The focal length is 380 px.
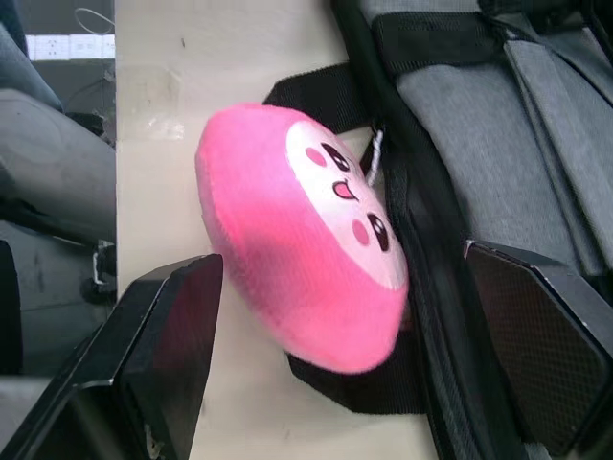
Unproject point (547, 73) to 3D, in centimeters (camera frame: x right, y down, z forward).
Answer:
(10.9, -7.1, 17.2)

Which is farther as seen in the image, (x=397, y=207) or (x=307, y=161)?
(x=397, y=207)

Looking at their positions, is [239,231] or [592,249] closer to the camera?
[239,231]

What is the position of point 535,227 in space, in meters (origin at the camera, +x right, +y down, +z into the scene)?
(0.090, -0.001, 0.149)

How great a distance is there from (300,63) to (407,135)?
101mm

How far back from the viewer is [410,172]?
6.35 inches

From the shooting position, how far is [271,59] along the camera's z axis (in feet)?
0.746

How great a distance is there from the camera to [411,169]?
0.161 m

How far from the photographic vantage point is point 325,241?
0.345ft

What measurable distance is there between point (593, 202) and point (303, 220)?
12.4 centimetres

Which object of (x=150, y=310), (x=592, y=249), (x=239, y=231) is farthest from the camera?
(x=592, y=249)

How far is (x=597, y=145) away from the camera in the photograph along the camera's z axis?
0.164 meters

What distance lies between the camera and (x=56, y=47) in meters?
0.854

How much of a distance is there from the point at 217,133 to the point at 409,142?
84mm

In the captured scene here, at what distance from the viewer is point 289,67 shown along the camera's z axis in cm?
22.7

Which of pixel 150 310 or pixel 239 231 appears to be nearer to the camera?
pixel 150 310

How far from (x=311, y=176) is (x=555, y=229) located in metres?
0.105

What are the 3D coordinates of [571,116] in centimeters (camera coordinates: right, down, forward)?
(11.6, -5.0, 16.6)

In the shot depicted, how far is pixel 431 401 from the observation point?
15.1 cm

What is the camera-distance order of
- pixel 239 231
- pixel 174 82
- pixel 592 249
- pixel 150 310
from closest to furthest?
pixel 150 310 → pixel 239 231 → pixel 592 249 → pixel 174 82

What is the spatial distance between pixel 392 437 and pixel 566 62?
0.190m

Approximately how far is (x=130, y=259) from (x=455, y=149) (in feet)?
0.507

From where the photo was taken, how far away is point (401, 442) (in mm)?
169
